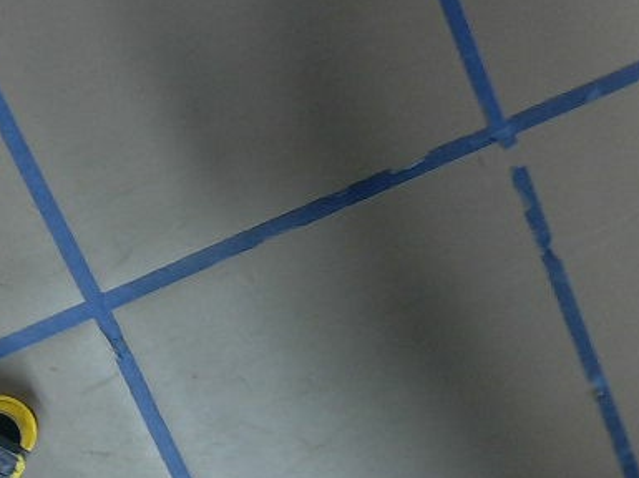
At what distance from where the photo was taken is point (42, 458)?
0.414 meters

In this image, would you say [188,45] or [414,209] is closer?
[188,45]

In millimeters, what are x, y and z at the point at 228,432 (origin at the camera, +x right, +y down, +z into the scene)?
(-51, 109, 427)

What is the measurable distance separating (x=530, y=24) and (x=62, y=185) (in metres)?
0.262

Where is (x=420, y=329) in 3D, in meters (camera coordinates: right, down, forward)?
(0.056, 0.051, 0.437)

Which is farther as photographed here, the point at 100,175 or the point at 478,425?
the point at 478,425

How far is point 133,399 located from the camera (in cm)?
41.8

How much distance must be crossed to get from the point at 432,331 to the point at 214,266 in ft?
0.418

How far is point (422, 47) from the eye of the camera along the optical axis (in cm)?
42.0

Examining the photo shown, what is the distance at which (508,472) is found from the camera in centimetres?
45.4

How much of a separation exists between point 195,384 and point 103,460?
0.224ft

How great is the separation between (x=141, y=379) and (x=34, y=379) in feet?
0.195

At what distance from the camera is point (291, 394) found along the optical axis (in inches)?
16.94

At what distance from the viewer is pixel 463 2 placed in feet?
1.381

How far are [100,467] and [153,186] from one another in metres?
0.161

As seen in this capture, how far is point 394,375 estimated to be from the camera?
43.8 cm

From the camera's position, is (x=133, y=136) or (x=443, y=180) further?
(x=443, y=180)

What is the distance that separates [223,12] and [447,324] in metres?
0.208

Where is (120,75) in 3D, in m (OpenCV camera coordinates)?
(-0.104, -0.085, 0.398)

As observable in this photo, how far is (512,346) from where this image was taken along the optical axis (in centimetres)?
44.6

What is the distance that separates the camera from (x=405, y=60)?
1.377ft
